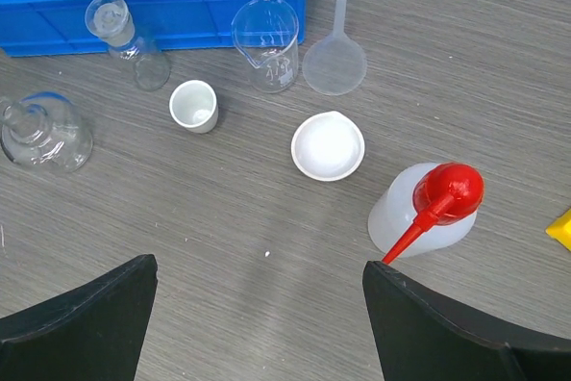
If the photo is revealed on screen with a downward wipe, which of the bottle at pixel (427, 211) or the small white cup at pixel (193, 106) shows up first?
The small white cup.
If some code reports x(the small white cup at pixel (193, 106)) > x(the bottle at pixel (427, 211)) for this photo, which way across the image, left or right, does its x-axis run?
Left.
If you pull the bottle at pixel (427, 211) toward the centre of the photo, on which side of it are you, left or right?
Left.
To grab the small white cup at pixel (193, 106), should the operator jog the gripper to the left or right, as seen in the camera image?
Left.
